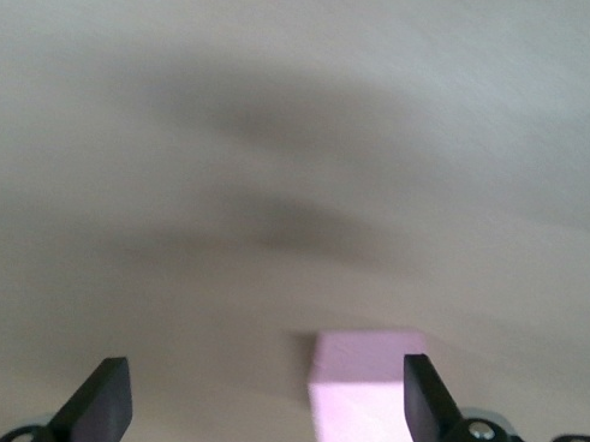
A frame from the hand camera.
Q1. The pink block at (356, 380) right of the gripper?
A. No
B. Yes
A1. B

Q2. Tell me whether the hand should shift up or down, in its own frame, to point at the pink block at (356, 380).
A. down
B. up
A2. A

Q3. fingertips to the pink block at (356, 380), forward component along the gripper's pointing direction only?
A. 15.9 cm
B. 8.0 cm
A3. B

